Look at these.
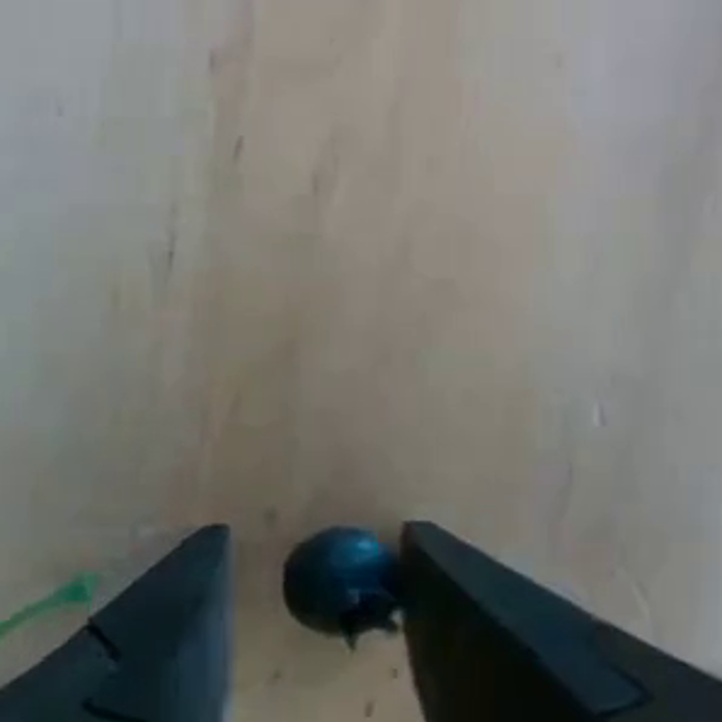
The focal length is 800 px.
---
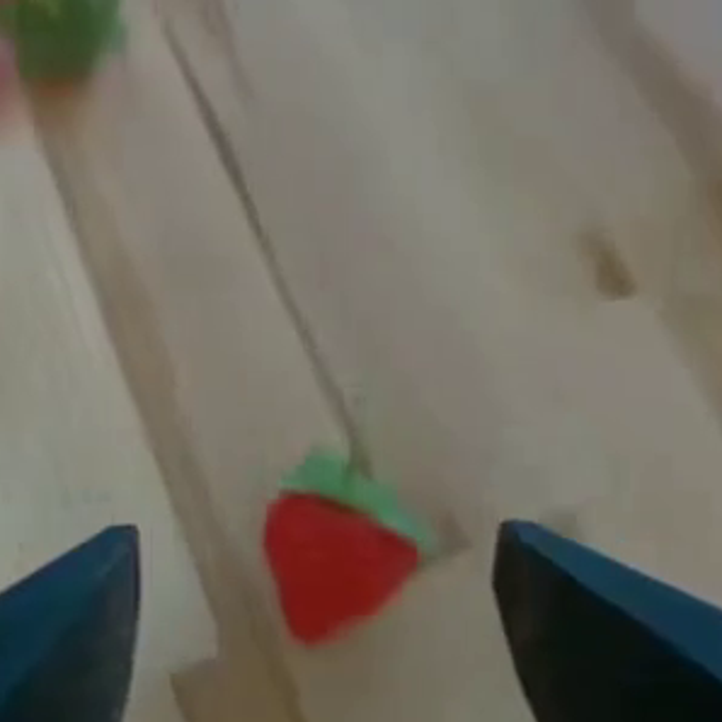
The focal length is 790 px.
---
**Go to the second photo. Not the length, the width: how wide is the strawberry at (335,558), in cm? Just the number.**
3.5

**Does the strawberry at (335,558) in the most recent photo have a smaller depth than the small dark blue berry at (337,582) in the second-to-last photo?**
No.

